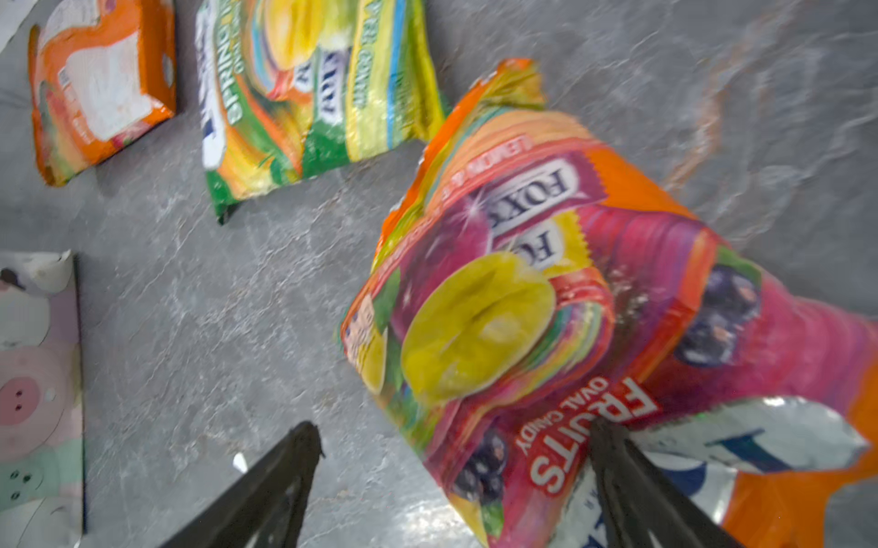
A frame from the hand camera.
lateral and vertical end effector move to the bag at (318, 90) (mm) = left by 54, up by 90
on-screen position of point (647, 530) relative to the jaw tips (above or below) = below
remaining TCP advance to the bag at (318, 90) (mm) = 86
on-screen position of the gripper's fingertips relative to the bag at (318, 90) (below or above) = below
